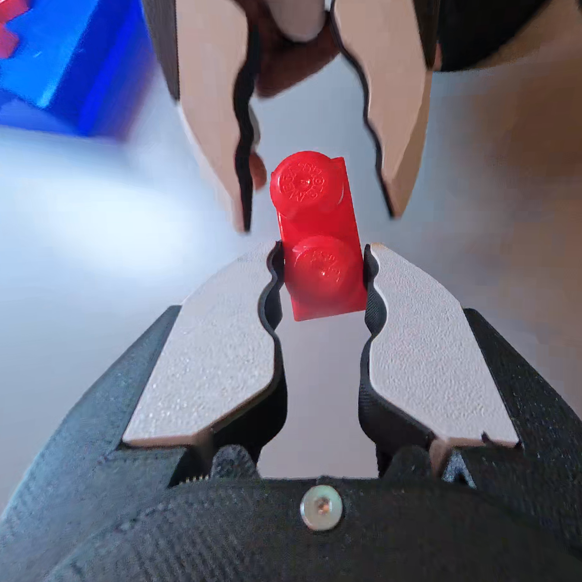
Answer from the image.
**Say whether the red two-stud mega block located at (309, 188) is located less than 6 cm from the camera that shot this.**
no

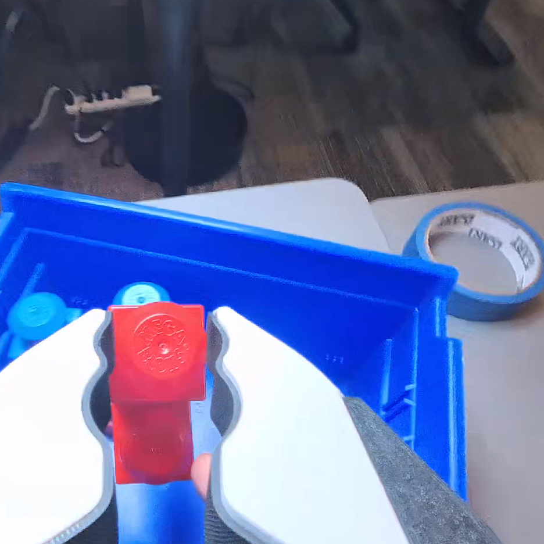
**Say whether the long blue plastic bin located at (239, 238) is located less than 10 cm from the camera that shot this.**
no

